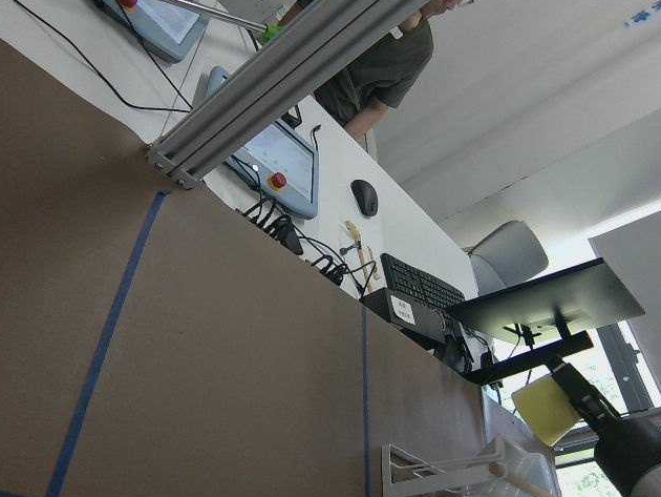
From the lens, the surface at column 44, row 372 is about 15.6 in away.
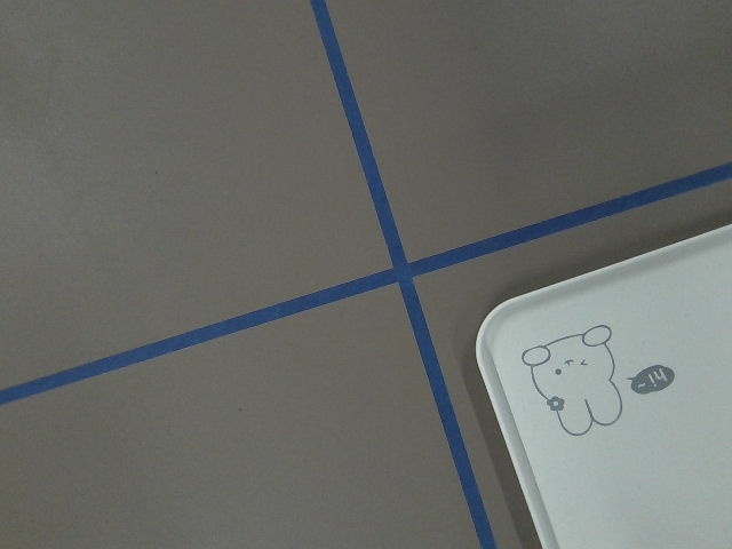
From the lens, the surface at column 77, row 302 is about 14.7 in away.
